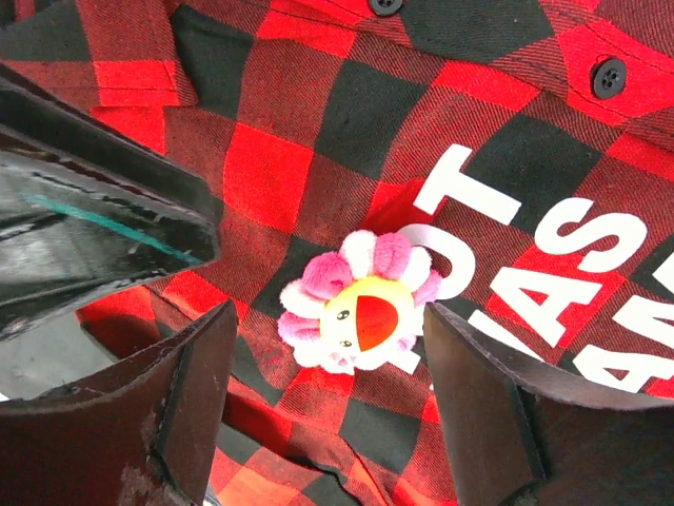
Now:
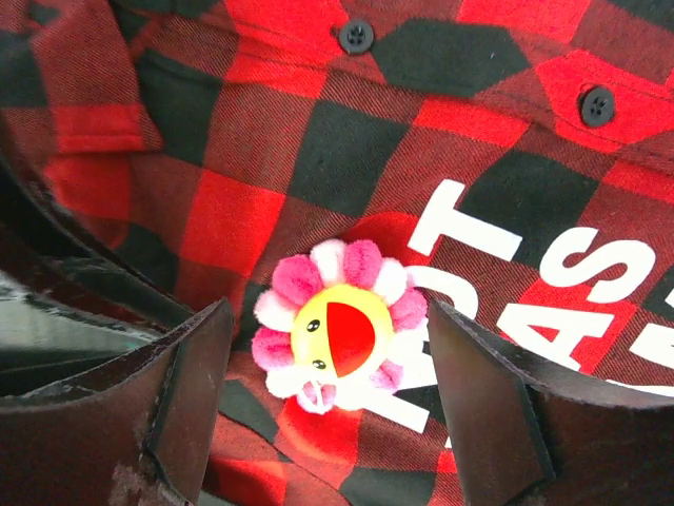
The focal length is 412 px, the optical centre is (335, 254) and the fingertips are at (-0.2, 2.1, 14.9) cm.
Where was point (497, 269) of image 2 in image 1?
[495, 232]
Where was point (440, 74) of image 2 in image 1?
[463, 38]
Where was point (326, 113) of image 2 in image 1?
[353, 72]
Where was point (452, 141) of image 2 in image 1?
[465, 104]
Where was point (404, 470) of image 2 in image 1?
[394, 412]
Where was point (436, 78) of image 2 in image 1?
[459, 43]
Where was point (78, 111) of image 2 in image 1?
[118, 66]
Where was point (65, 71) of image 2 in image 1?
[106, 26]
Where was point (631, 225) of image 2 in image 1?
[626, 198]
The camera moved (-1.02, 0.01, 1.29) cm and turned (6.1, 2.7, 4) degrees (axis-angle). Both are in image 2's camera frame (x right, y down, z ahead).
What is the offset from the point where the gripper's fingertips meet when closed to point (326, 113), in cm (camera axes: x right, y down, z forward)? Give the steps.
Same point in image 1: (353, 72)
Lens distortion: small
With the camera's turn undone = (353, 72) rotated by (-6.1, -2.7, -4) degrees = (323, 122)
Parallax in y = 122 − 113 = 9 px, too small to triangulate
Depth by eye ≈ 15.9 cm
Right of the camera = (x − centre x) × depth ÷ focal length = (326 − 335) × 15.9 ÷ 412 = -0.3 cm
Down from the camera = (y − centre y) × depth ÷ focal length = (113 − 254) × 15.9 ÷ 412 = -5.4 cm
From the fingertips = (right, down, depth) − fingertips = (-0.3, -5.4, 15.9) − (-0.2, 2.1, 14.9) = (-0.1, -7.5, 1.0) cm
Is that point where the fingertips would close? no
